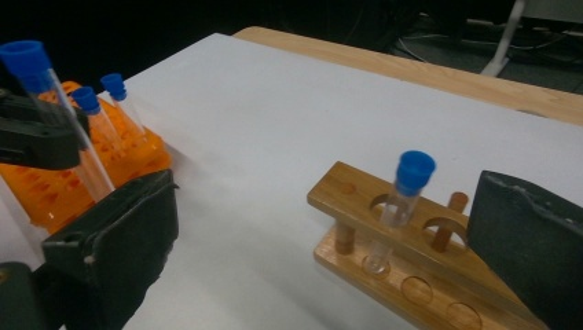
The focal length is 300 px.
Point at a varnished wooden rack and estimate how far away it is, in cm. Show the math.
Position in the image: (440, 288)
Endpoints: (394, 310), (466, 199)
Apparent size = sqrt((466 - 394)^2 + (310 - 199)^2) = 132 px
Physical size ≈ 8.7 cm
Distance = focal length * physical size / apparent size = 300 * 8.7 / 132 = 19.8 cm
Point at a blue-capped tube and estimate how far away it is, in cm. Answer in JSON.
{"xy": [415, 168], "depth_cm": 13.6}
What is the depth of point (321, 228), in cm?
26.0
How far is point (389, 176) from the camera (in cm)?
29.1
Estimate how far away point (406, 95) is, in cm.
38.0
